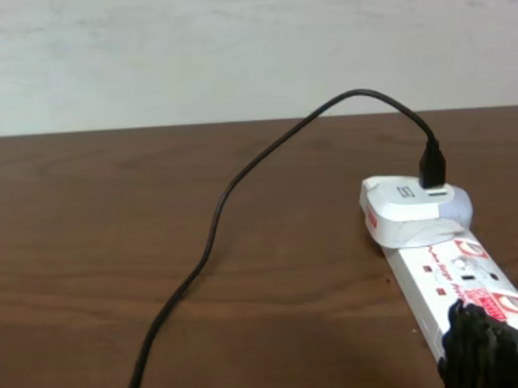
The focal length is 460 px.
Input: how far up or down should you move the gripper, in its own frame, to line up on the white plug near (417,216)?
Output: 2.9 in down.
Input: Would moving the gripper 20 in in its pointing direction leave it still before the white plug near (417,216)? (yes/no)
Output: No.
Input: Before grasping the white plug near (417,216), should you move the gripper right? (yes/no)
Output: Yes.
